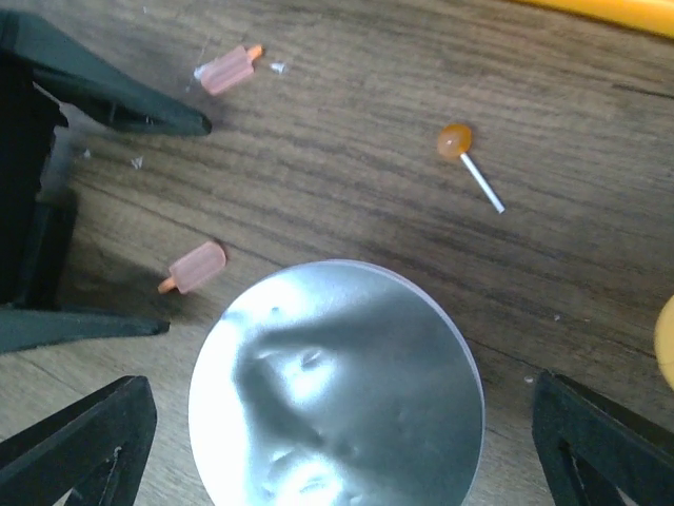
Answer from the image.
is point (x=175, y=41) nearer to camera compared to point (x=246, y=371) No.
is point (x=170, y=71) nearer to camera compared to point (x=489, y=93) No.
is point (x=629, y=174) nearer to camera compared to point (x=306, y=72) Yes.
